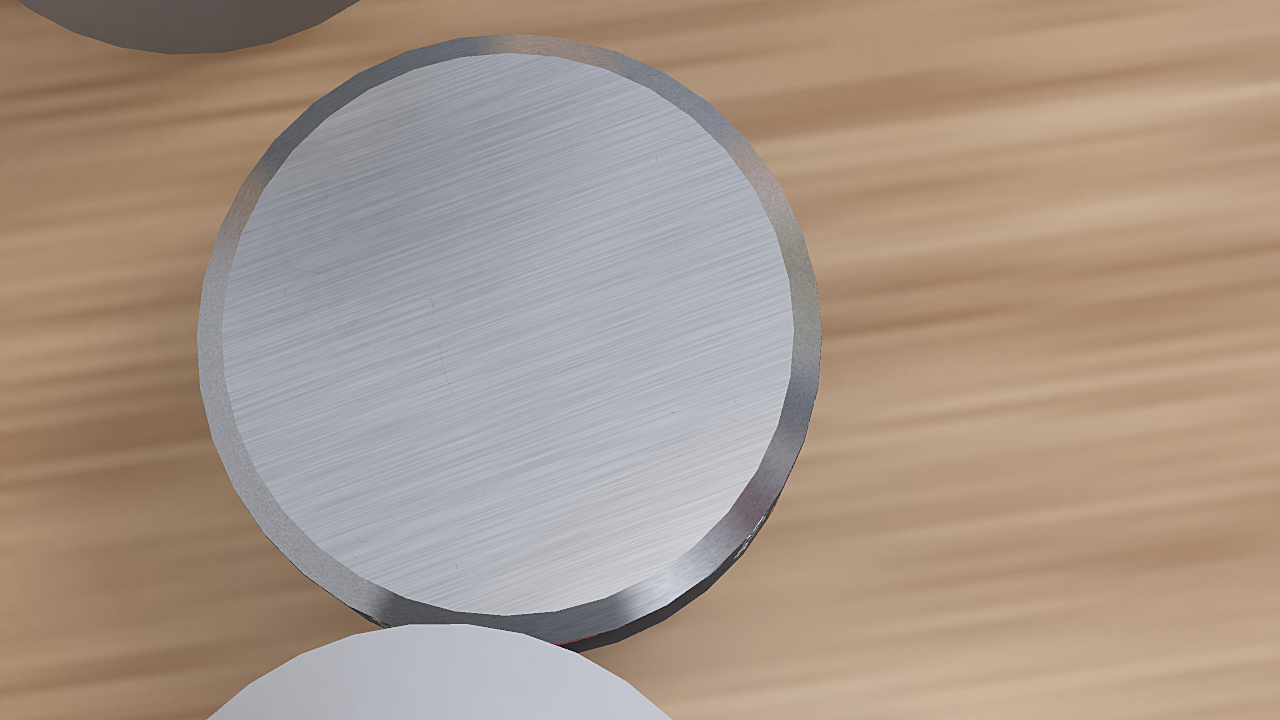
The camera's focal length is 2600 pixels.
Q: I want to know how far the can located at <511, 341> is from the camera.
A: ~0.349 m
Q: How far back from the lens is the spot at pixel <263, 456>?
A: ~0.346 m
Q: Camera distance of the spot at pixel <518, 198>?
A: ~0.352 m
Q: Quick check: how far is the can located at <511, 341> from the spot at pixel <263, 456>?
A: ~0.036 m
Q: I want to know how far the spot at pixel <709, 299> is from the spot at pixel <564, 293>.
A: ~0.020 m
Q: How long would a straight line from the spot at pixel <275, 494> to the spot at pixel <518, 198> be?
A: ~0.052 m
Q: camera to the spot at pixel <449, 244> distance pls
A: ~0.351 m
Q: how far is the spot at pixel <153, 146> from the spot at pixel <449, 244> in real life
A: ~0.063 m
